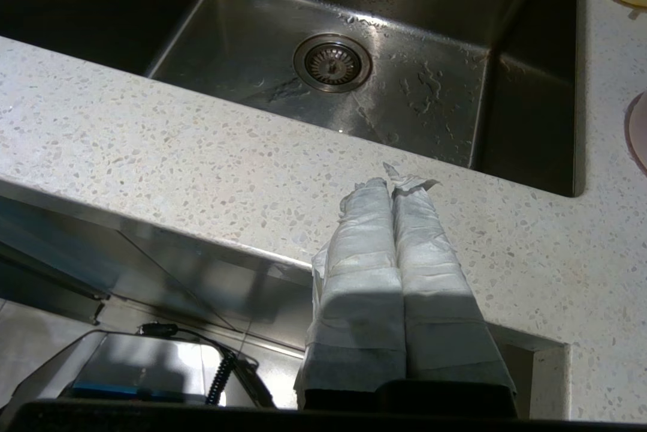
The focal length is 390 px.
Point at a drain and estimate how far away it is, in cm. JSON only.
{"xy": [332, 59], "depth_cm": 59.1}
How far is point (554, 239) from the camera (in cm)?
24.2
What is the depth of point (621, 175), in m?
0.269
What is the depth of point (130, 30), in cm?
49.6
